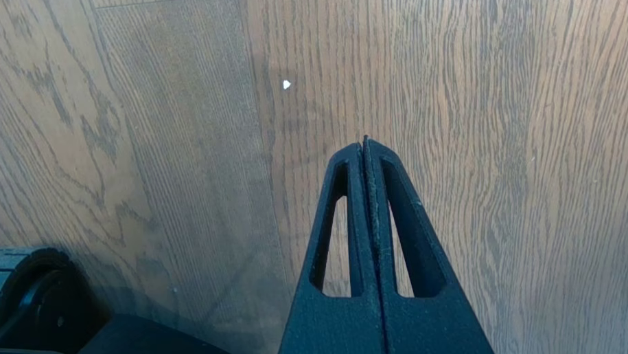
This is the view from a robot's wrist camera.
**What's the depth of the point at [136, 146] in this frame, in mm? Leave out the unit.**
437

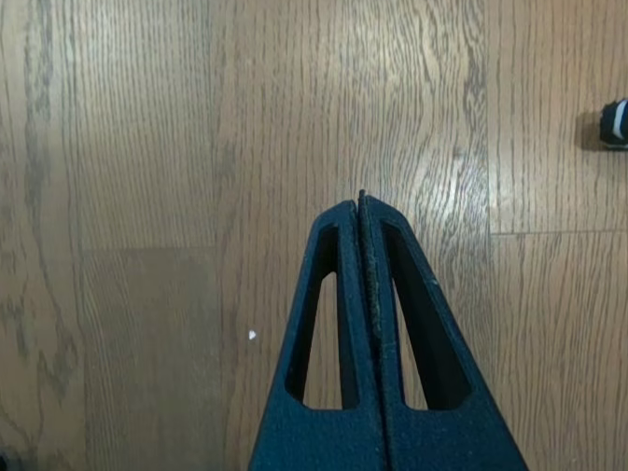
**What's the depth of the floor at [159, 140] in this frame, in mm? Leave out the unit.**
557

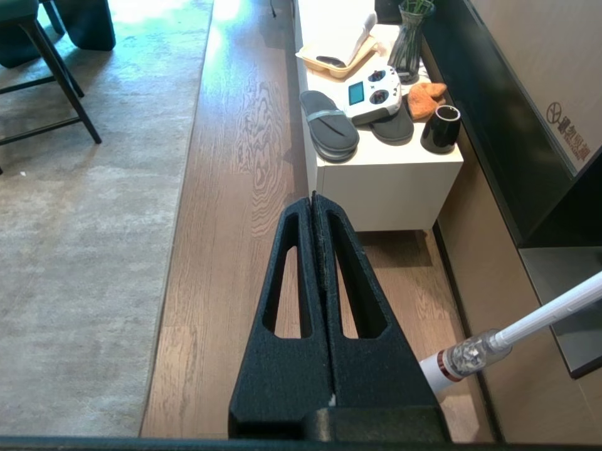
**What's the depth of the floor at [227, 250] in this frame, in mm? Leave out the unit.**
1355

